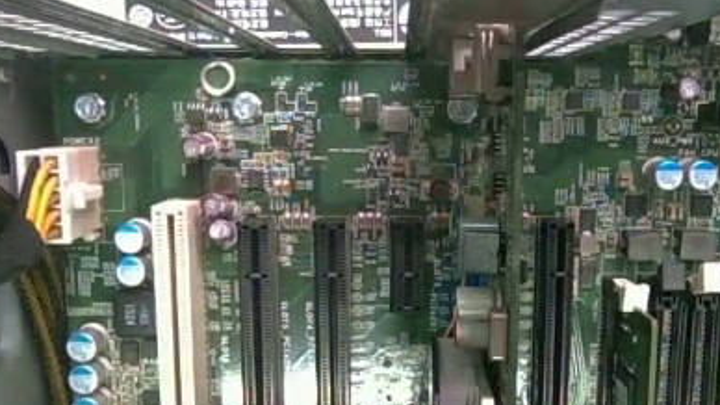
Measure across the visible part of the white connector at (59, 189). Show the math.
Real span ≈ 2.3 cm
Opposite edges: (56, 148), (65, 244)
Span in pixels = √((65 - 56)² + (244 - 148)²) = 96 px
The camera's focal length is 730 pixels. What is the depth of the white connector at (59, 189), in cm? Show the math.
Distance = focal length × real span / span in pixels = 730 × 2.3 / 96 = 17.5 cm
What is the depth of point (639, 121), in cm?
20.3
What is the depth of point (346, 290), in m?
0.20
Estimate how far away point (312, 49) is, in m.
0.19
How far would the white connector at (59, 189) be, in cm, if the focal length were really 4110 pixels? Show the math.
Distance = focal length × real span / span in pixels = 4110 × 2.3 / 96 = 98.5 cm
